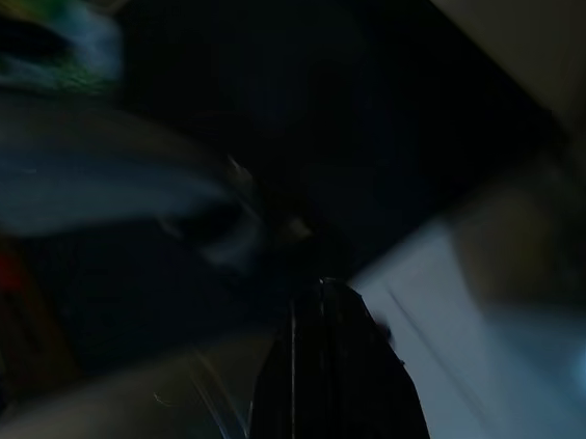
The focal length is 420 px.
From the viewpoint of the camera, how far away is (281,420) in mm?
73

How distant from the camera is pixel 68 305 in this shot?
2.536ft

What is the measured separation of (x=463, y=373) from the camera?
58.0 cm

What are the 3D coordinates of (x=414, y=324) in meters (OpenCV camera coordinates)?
(0.174, 0.151, 0.609)

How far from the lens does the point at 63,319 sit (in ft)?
2.545

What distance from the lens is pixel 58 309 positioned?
0.781 metres

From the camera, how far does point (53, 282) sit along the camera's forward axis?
2.594 feet

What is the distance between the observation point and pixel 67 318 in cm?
77.4

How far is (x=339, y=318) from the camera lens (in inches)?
3.49

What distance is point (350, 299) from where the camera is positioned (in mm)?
96
